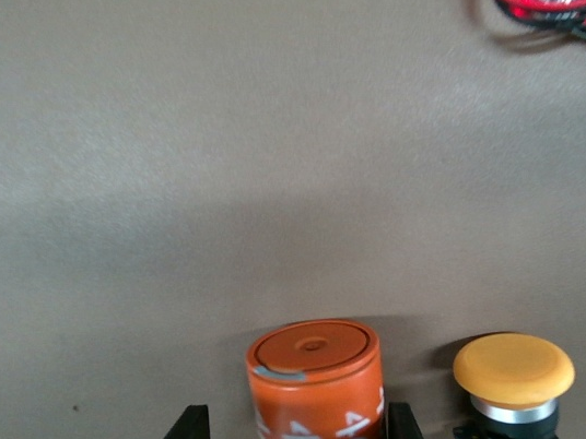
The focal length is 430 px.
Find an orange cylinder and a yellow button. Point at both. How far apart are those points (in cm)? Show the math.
Orange cylinder: pixel (314, 371), depth ~ 12.8 cm
Yellow button: pixel (513, 371), depth ~ 14.4 cm
Difference across the image ~ 6.8 cm
Depth difference = 14.4 - 12.8 = 1.6 cm
Total distance = sqrt(difference across the image**2 + depth difference**2) = sqrt(6.8**2 + 1.6**2) = 7.0 cm
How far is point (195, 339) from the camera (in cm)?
16.8
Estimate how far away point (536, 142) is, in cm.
14.6
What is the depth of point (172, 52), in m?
0.144
